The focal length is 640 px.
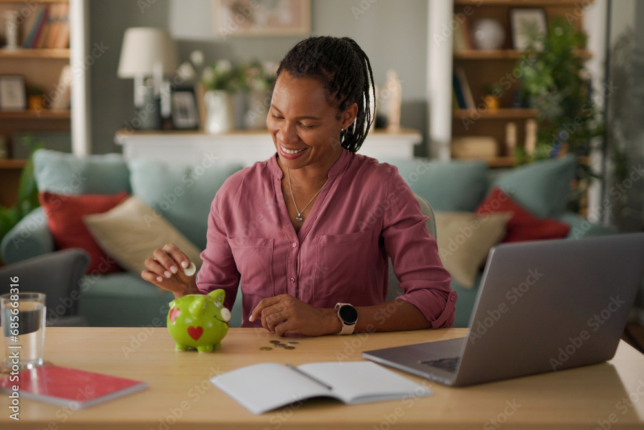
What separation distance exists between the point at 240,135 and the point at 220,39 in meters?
0.87

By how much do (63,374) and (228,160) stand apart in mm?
3349

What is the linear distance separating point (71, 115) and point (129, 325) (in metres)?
2.32

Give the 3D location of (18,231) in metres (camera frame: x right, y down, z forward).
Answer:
(-1.22, 0.06, 2.59)

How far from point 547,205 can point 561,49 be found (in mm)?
1271

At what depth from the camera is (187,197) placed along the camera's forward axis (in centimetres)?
300

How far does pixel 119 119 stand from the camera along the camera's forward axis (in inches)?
180

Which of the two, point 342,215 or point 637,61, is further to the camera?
point 637,61

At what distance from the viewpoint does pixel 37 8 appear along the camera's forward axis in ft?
14.2

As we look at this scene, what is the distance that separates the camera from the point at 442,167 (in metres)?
3.07

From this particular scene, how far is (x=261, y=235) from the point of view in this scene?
1381mm

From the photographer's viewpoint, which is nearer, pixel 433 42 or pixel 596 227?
pixel 596 227

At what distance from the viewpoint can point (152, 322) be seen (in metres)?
2.60

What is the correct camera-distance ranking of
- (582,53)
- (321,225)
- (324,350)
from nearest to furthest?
1. (324,350)
2. (321,225)
3. (582,53)

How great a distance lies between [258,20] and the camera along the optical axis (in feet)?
14.9

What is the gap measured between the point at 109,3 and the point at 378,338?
161 inches

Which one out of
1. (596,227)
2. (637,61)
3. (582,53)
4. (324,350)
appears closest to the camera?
(324,350)

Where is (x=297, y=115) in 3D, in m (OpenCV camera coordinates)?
(-0.05, -0.20, 1.30)

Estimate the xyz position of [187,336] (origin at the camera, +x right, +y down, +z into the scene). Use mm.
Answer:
(-215, 193, 1028)

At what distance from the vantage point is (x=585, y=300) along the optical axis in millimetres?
916

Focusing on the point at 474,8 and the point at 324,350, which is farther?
the point at 474,8

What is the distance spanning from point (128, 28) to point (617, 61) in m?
3.22

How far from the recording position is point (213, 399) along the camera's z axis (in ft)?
2.71
